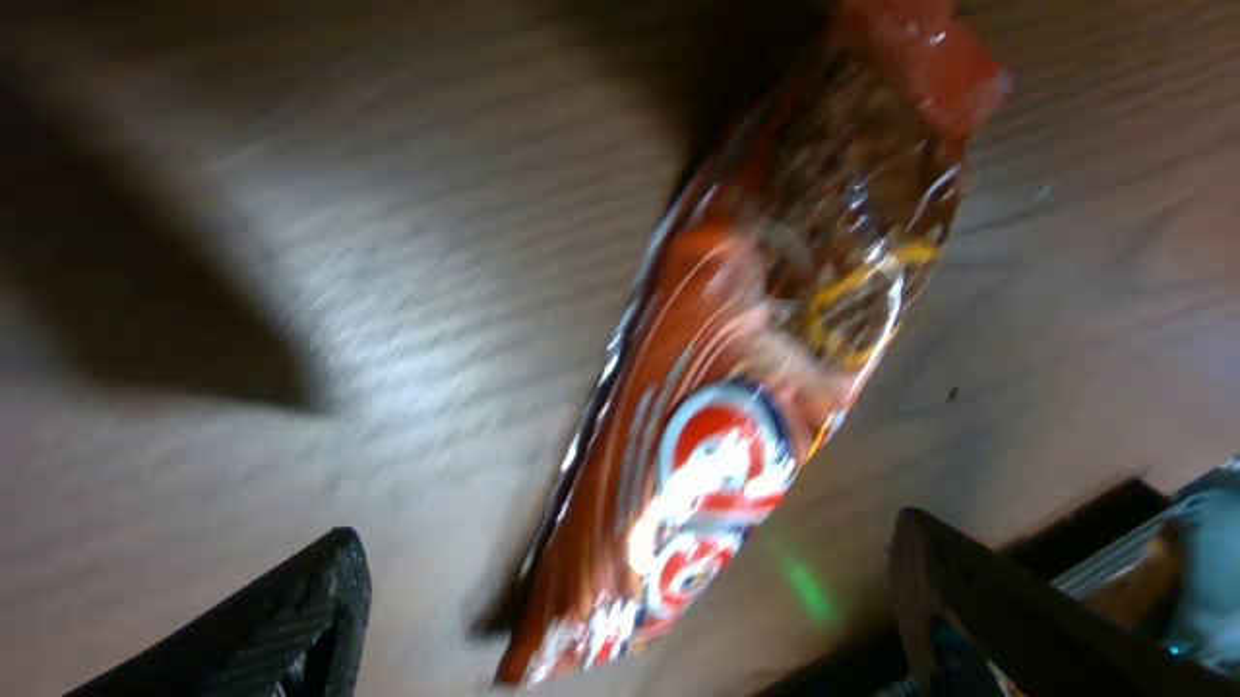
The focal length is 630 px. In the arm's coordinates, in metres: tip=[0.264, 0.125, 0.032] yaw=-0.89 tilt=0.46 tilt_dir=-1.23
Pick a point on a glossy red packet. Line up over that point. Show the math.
Glossy red packet: pixel (803, 229)
Where the gripper would land: (522, 409)
Offset right in the picture ~ 0.043 m
Offset up in the picture ~ 0.041 m
Picture right, in the arm's axes = (cos(yaw), sin(yaw)) = (cos(-0.89), sin(-0.89)) = (0.629, -0.777)
Picture up, in the arm's axes = (-sin(yaw), cos(yaw)) = (0.777, 0.629)
Move = offset right * picture right + offset up * picture up = 0.043 * (0.629, -0.777) + 0.041 * (0.777, 0.629) = (0.059, -0.008) m
Target = tip + move = (0.264, 0.125) + (0.059, -0.008) = (0.323, 0.117) m
Distance to move = sqrt(0.059**2 + (-0.008)**2) = 0.060 m
Lined up before moving (within 0.02 m)? 0.060 >= 0.02, so no
